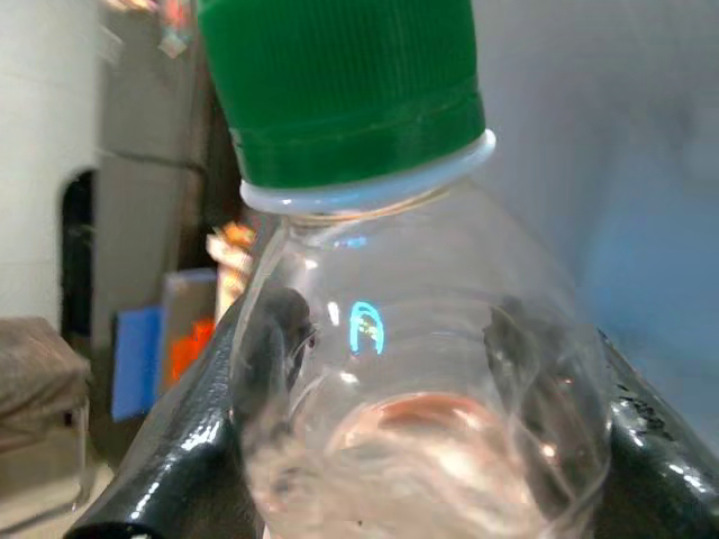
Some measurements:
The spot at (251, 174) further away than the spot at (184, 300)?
Nope

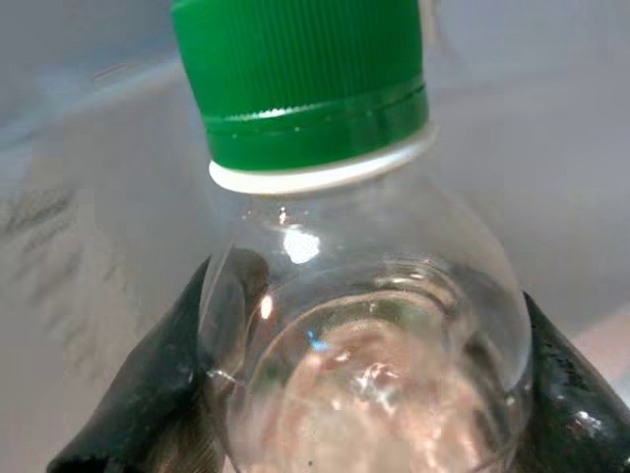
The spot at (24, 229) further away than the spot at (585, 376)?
Yep

